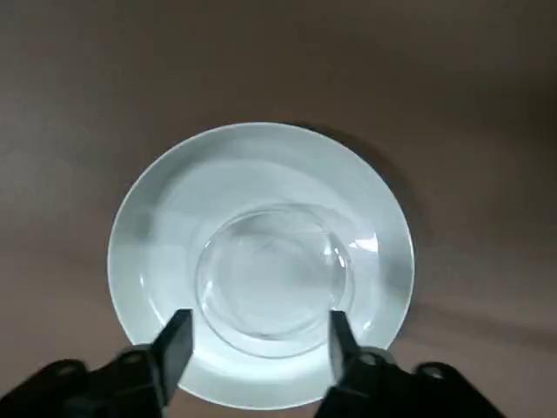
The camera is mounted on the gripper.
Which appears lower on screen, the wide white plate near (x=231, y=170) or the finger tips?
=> The finger tips.
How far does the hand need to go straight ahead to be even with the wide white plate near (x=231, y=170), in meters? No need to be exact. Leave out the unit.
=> 0.05
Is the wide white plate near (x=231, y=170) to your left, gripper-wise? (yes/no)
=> Yes.
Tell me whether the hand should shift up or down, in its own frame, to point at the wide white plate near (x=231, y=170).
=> up
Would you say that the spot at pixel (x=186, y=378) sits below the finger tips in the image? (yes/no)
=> Yes.
